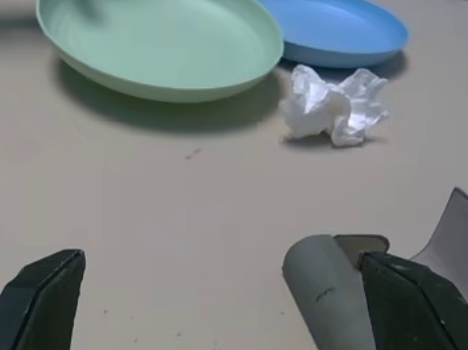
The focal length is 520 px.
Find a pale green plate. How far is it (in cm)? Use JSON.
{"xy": [170, 34], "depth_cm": 43.3}
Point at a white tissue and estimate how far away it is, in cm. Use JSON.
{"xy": [344, 109], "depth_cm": 34.4}
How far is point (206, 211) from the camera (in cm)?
28.4
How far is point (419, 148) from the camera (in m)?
0.372
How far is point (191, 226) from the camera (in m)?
0.271
